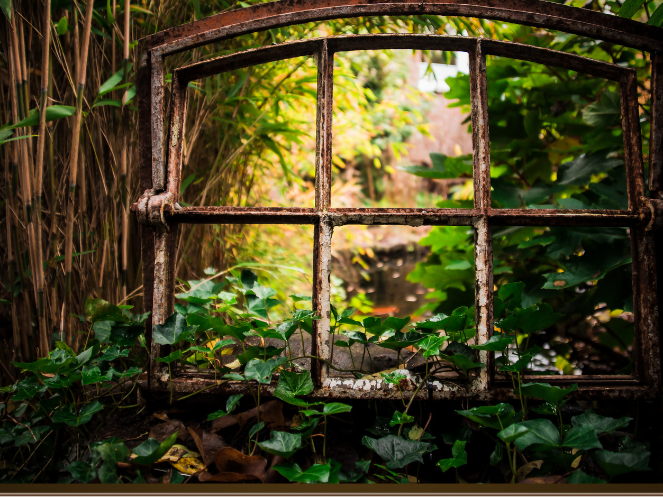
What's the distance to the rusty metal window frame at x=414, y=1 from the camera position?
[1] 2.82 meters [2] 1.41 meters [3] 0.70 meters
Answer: [3] 0.70 meters
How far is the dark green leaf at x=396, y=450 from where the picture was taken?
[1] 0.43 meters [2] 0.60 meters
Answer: [2] 0.60 meters
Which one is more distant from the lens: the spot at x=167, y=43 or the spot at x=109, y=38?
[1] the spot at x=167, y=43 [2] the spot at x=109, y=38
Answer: [2] the spot at x=109, y=38
